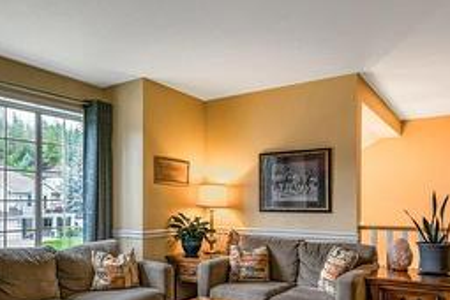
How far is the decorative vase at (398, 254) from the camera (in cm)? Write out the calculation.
Edge pixels: (401, 237), (401, 272)
Actual span ≈ 30.3 cm
Apparent span = 272 - 237 = 35 px
Focal length ≈ 390 px
Distance from the camera = focal length × actual span / apparent span = 390 × 30.3 / 35 = 337.6 cm
